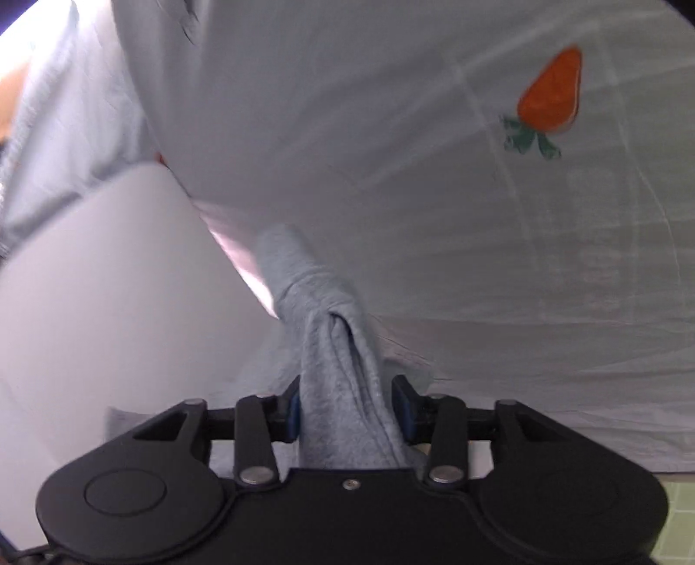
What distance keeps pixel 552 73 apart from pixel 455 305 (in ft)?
0.716

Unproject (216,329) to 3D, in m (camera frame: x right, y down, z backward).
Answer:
(-0.174, 0.034, -0.380)

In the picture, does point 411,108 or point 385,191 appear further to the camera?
point 385,191

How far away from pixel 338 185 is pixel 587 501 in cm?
26.9

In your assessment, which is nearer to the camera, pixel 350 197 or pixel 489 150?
pixel 489 150

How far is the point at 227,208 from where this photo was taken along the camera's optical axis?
0.375 metres

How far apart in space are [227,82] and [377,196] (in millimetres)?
175

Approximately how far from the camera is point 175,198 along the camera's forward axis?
0.368 metres

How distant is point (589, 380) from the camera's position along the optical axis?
24.1 cm

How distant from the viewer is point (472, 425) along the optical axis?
0.274ft

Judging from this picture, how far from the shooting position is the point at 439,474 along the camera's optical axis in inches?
2.19

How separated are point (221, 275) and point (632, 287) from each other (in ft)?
1.426

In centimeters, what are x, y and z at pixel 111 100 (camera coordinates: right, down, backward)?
(-47.6, -39.5, -40.3)

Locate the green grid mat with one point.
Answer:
(676, 513)

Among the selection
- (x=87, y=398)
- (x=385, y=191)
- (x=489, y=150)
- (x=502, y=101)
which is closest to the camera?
(x=502, y=101)

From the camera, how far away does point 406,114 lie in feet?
0.600

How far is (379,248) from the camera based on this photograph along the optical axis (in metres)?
0.295

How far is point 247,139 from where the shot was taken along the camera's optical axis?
0.883 feet
